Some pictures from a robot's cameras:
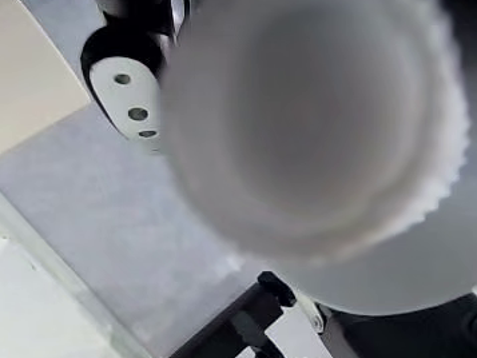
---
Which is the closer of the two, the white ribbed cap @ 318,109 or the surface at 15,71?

The white ribbed cap @ 318,109

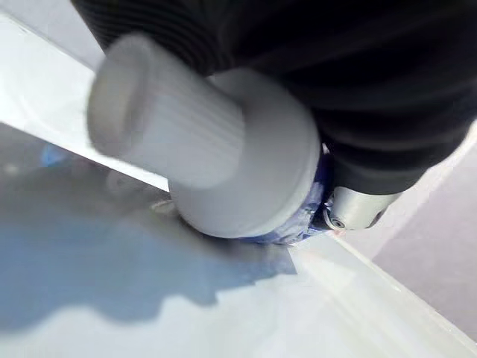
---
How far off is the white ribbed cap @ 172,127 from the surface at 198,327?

52mm

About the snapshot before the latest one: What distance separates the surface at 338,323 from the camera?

144mm

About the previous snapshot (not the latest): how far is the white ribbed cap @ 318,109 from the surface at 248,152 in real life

12mm

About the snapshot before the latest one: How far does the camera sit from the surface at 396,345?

123mm

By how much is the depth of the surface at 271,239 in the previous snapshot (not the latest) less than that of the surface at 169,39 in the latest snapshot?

23mm

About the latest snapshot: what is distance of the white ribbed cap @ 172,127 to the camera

52mm

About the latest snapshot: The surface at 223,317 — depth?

67mm

